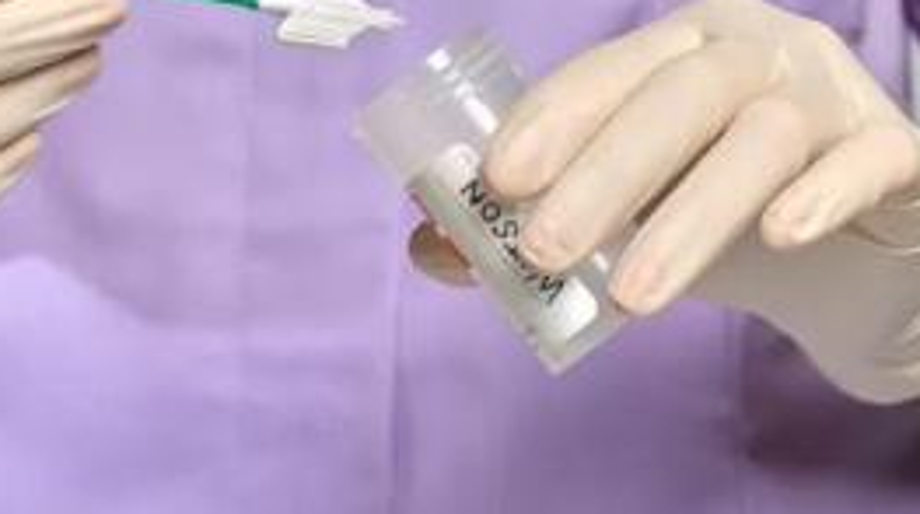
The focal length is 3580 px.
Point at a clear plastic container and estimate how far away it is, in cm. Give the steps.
Location: (463, 204)
Edges: (414, 71), (578, 358)
Size in the image = sqrt((578 - 414)**2 + (358 - 71)**2) = 331 px
Physical size ~ 7.2 cm
Depth = focal length * physical size / size in the image = 3580 * 7.2 / 331 = 77.9 cm
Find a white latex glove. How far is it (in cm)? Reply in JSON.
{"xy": [760, 190], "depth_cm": 76.0}
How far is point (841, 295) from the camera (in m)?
0.828
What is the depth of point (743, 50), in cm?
78.5
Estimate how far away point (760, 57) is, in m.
0.787
